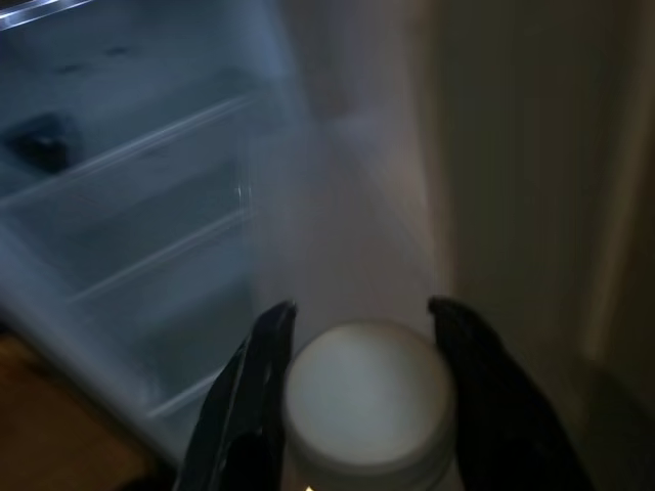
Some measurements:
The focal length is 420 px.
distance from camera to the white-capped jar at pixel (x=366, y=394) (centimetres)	7.6
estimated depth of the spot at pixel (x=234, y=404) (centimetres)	7.0
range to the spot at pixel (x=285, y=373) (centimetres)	8.3
